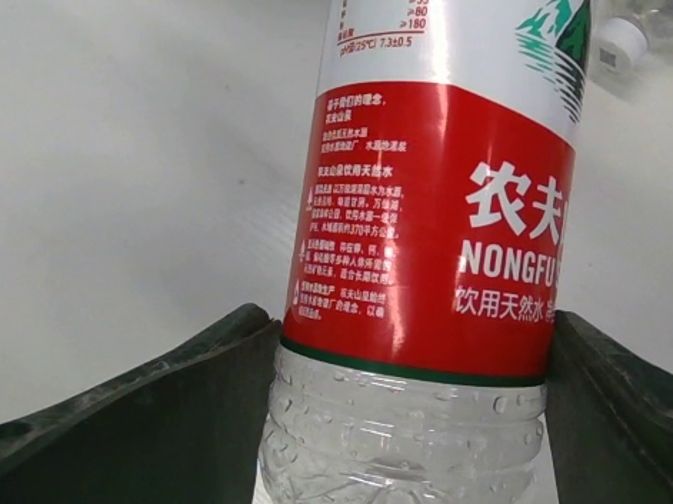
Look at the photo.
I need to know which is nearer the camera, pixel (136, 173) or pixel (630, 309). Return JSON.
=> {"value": "pixel (630, 309)"}
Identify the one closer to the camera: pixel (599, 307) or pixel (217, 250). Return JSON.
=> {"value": "pixel (599, 307)"}
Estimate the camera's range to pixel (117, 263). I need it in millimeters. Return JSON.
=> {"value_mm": 402}
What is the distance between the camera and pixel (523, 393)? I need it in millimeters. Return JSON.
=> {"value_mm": 116}
